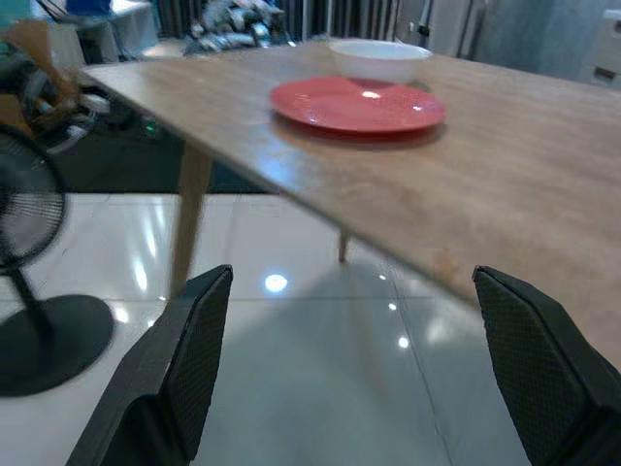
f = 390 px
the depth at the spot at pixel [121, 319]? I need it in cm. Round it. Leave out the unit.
100
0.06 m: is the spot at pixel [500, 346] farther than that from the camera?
yep
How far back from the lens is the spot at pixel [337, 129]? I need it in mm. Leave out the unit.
373
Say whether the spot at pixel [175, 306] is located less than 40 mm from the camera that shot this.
nope
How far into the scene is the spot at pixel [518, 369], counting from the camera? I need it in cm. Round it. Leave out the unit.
9
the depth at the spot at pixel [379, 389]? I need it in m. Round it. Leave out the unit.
0.88
